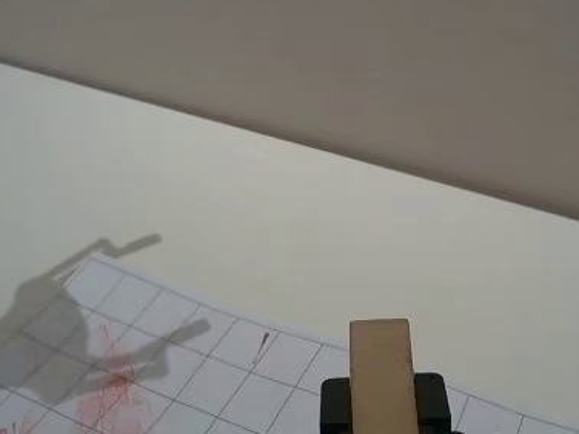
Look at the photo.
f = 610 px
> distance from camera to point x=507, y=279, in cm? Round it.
Point x=507, y=279 sits about 32 cm away.
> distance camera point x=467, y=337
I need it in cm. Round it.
It's about 30 cm away.
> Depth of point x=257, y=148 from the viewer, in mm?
Looks like 426 mm.
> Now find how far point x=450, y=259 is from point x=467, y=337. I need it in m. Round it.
The distance is about 0.05 m.
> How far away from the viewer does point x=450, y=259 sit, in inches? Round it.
13 in, roughly.
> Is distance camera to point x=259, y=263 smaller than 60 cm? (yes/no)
yes
